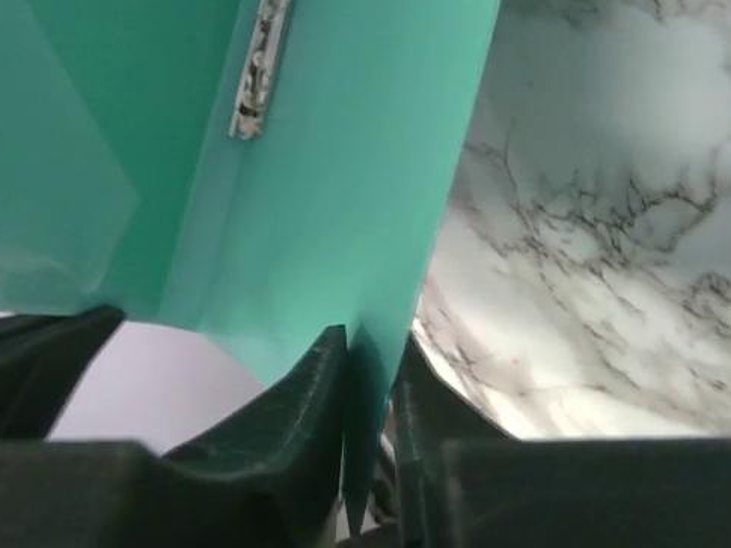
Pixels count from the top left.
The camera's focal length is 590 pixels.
- I'm trying to figure out if pixel (171, 438) or the small white strip near (261, 50) is closer to the camera. Which? Tell me briefly.
- The small white strip near (261, 50), I think.
- Say how far pixel (624, 65) is from the small white strip near (261, 50). Tell me briefly.
- Around 145 mm, point to point.
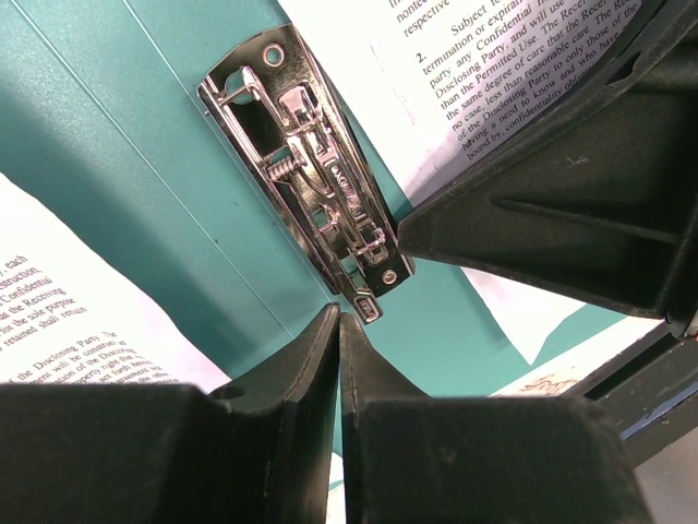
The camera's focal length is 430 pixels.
- I'm trying to figure out if the silver clip near (311, 191) or pixel (252, 33) is closer to the camera. Which? Tell me briefly.
- Pixel (252, 33), I think.
- Say how far pixel (640, 369) is from the silver clip near (311, 191). Tell me briefly.
- Around 257 mm, point to point.
